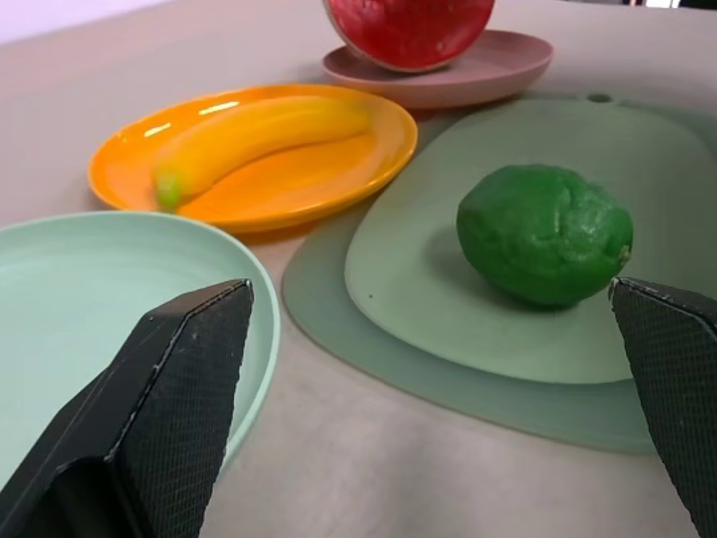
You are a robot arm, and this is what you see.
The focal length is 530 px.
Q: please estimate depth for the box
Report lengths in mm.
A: The camera can't see the box from here.
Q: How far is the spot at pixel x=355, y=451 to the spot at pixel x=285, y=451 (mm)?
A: 22 mm
